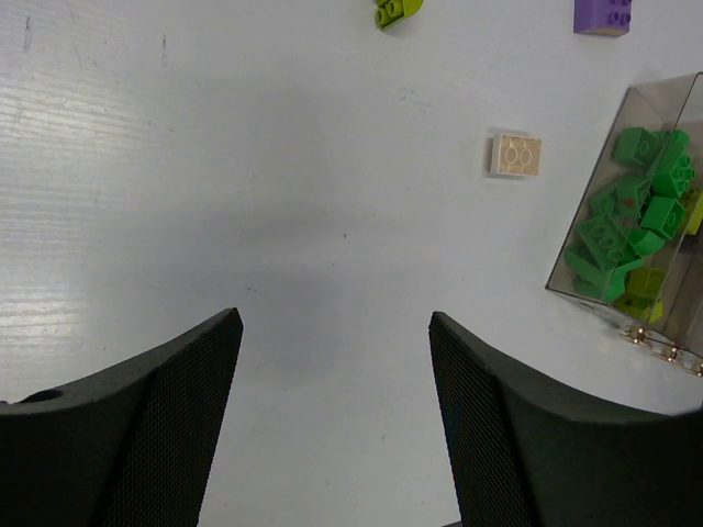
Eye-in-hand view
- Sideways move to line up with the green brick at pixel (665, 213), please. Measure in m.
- Around 0.293 m to the right.
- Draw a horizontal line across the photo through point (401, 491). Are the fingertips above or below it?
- In the photo, the fingertips are above point (401, 491).
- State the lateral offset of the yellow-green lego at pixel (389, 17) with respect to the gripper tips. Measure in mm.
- It comes to 29 mm to the right.
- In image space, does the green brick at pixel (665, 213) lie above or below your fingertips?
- The green brick at pixel (665, 213) appears above the fingertips in the photo.
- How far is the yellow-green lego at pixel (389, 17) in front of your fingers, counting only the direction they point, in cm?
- 22.8 cm more.
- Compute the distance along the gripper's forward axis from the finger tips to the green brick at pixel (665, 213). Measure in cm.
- The green brick at pixel (665, 213): 20.9 cm.
